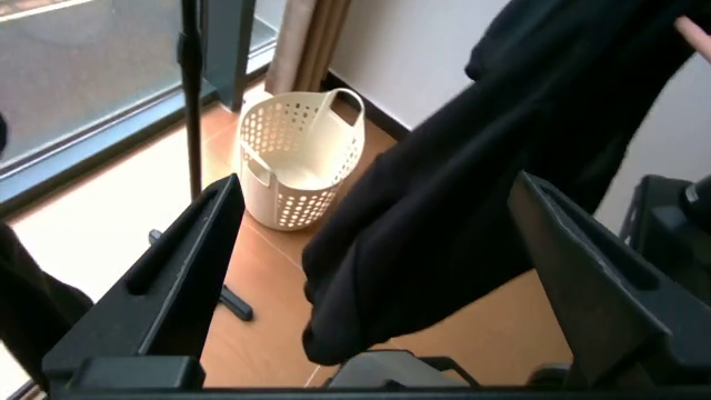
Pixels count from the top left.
the spot at (229, 75) depth value ... 1.30 meters
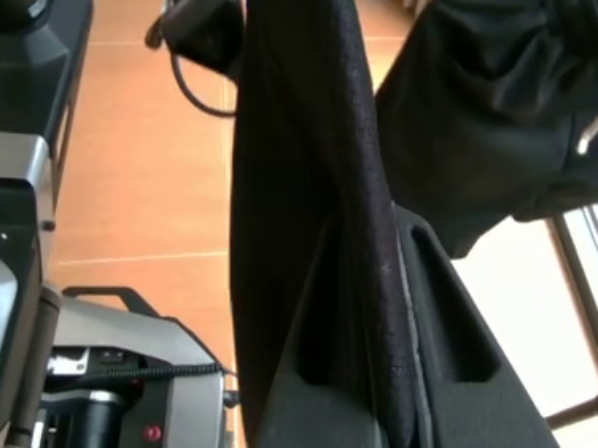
the spot at (97, 291) depth value ... 1.10 meters
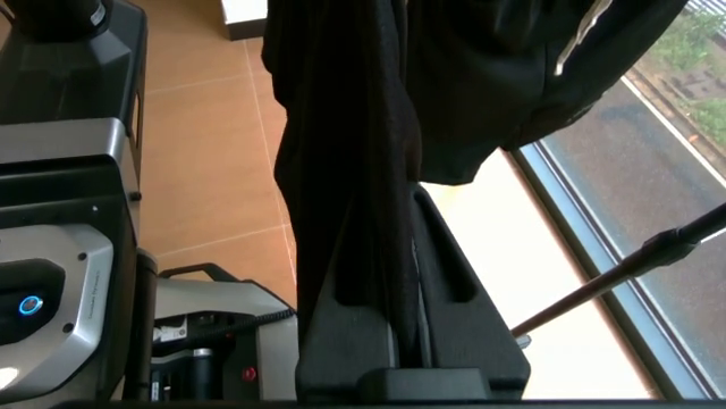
the spot at (626, 324) depth value ... 1.11 meters
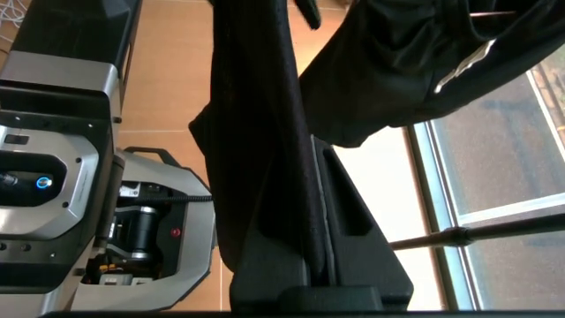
the spot at (61, 115) depth value ... 0.41 meters
